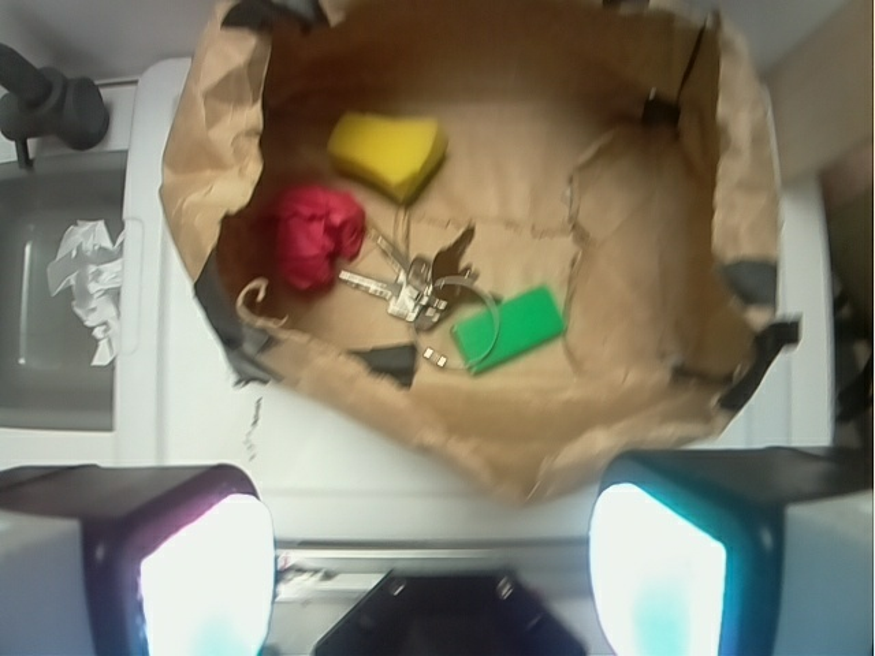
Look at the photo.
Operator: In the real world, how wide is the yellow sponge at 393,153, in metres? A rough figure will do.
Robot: Around 0.04 metres
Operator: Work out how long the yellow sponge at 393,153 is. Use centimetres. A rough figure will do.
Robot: Around 6 centimetres
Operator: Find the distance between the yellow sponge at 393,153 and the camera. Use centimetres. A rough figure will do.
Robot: Around 24 centimetres
